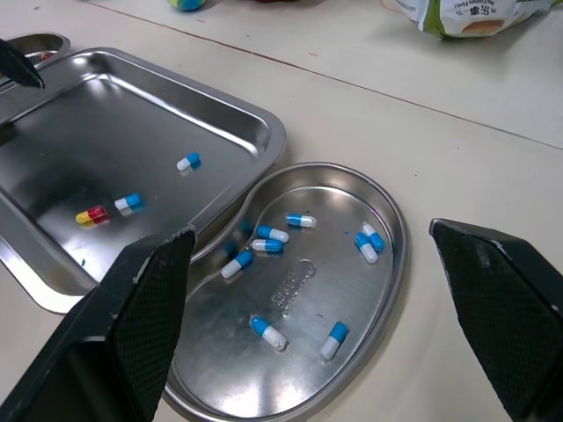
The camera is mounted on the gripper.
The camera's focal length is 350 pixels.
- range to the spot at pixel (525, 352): 6.5 centimetres.
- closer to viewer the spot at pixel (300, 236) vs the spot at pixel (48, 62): The spot at pixel (300, 236).
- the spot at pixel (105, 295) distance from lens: 6.3 centimetres.
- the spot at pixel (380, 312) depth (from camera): 17.9 centimetres.
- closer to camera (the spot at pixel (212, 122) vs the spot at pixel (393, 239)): The spot at pixel (393, 239).
